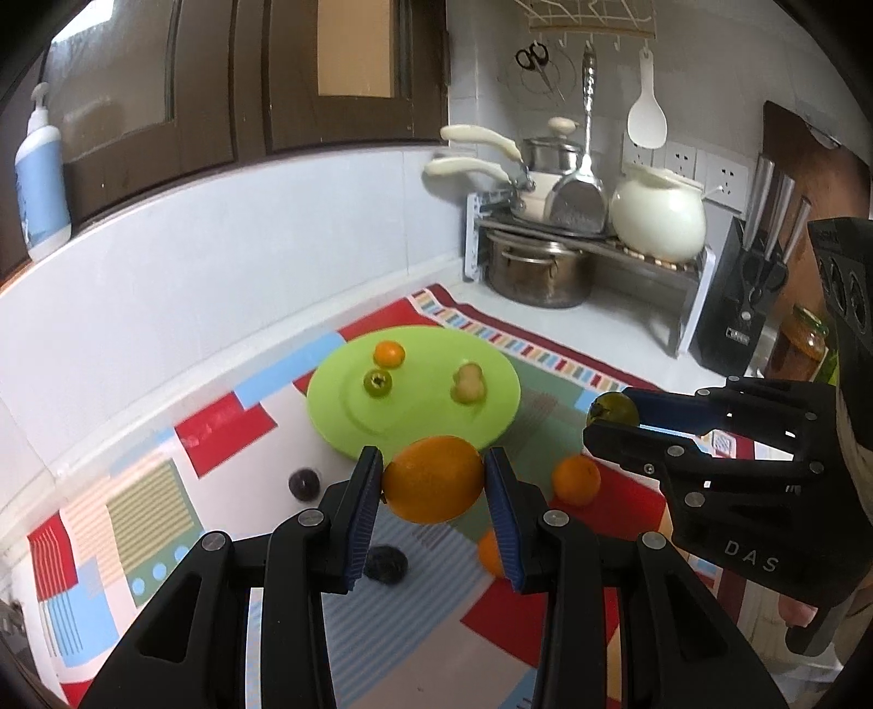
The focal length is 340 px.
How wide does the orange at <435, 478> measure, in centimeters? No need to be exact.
4 centimeters, roughly.
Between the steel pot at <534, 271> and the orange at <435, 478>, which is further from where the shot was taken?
The steel pot is farther.
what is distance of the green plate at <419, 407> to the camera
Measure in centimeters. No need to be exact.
I'd say 34 centimeters.
